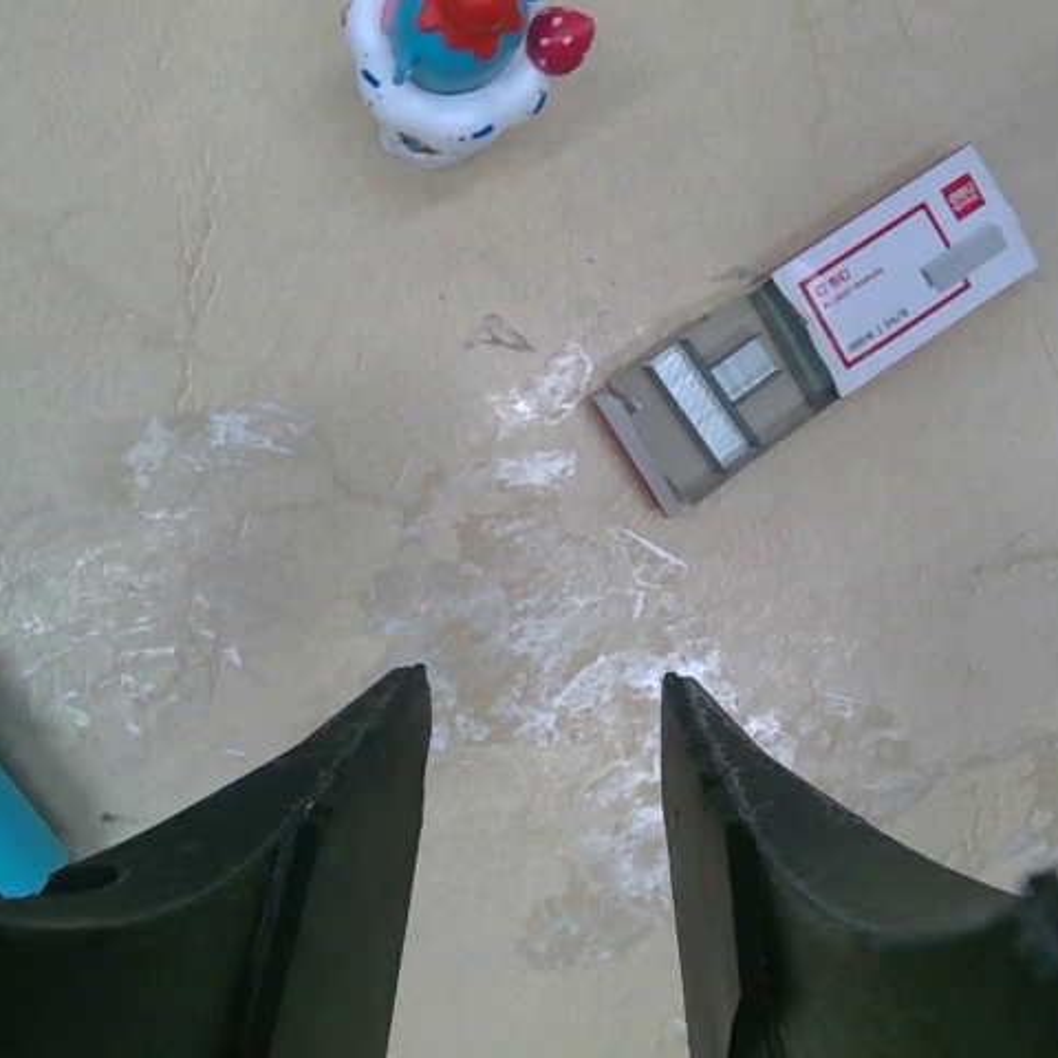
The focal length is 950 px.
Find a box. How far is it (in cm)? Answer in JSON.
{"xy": [732, 384], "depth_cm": 25.9}
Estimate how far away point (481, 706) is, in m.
0.256
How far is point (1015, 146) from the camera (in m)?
0.270
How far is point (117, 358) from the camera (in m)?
0.231
